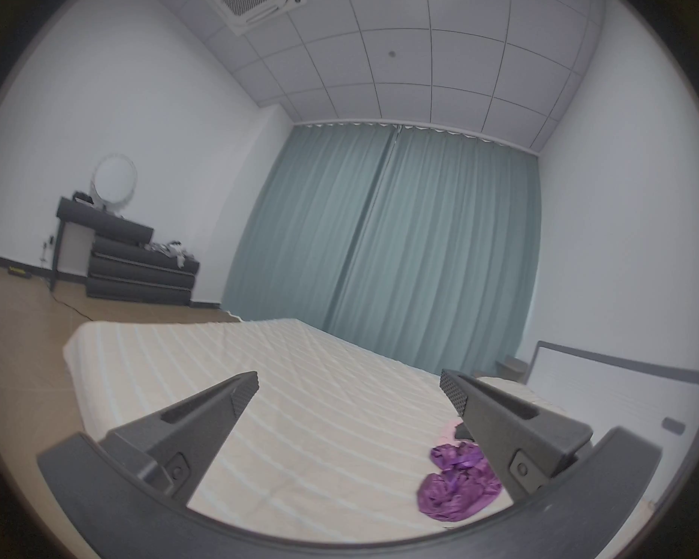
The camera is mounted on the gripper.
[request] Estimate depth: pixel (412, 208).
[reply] ~178.0 cm.
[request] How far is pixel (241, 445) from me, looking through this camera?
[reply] ~28.5 cm.
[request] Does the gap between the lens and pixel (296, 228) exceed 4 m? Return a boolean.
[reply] False
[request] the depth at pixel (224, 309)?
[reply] ~225.9 cm.
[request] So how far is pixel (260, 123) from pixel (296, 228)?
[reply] ~166.1 cm.
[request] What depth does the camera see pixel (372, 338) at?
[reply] ~170.6 cm.
